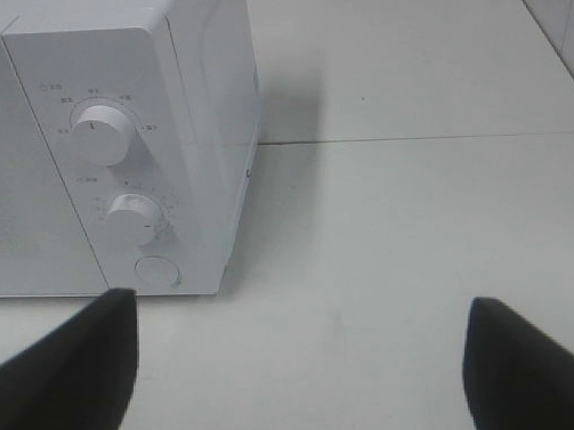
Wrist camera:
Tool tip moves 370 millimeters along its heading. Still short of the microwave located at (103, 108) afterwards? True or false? False
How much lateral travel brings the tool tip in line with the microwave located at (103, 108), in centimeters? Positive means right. -12.5
